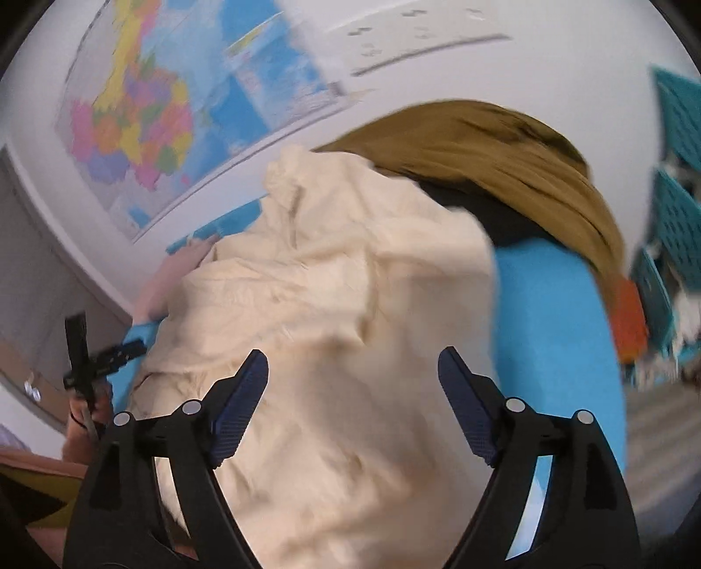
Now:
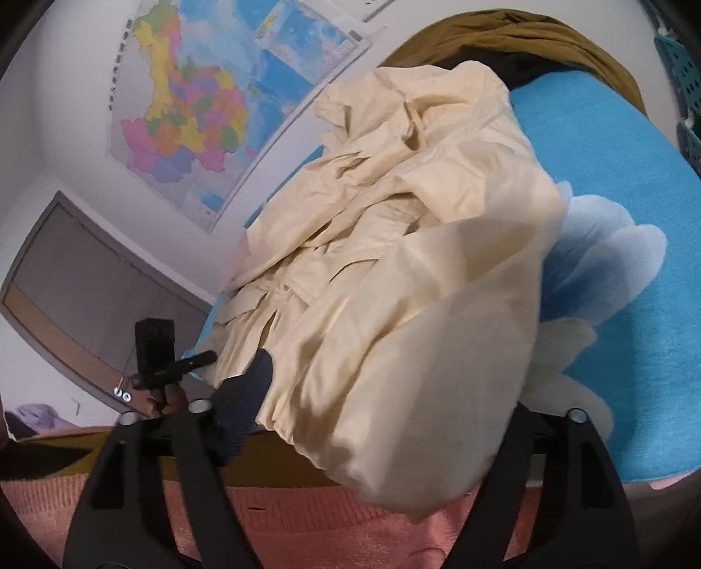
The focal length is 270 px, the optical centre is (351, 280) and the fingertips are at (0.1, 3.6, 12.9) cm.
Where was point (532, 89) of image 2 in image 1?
[518, 258]
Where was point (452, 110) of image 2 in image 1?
[425, 283]
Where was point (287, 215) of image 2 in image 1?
[210, 312]
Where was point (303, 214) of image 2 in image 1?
[228, 325]
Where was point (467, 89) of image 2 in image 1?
[451, 260]
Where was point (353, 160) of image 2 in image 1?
[293, 297]
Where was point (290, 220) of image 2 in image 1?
[213, 323]
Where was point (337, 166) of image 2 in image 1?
[273, 291]
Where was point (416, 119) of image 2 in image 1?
[381, 274]
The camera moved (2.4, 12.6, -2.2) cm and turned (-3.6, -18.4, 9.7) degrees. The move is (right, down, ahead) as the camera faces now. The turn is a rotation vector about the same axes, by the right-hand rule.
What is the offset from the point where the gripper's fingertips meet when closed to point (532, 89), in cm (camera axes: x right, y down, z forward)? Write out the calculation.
In image 1: (518, 258)
Lens distortion: too large to triangulate
Estimated depth ~ 15.2 cm
Right of the camera ~ 16.1 cm
Down from the camera ~ -17.1 cm
Offset = (right, down, depth) - fingertips = (16.1, -17.1, 15.2) - (0.1, 3.6, 12.9) = (16.0, -20.7, 2.3) cm
Between the fingers? no
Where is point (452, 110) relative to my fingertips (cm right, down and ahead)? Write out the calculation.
In image 1: (425, 283)
Lens distortion: too large to triangulate
Estimated depth ~ 19.3 cm
Right of the camera ~ 9.0 cm
Down from the camera ~ -15.2 cm
Offset = (right, down, depth) - fingertips = (9.0, -15.2, 19.3) - (0.1, 3.6, 12.9) = (8.9, -18.8, 6.4) cm
Between the fingers? no
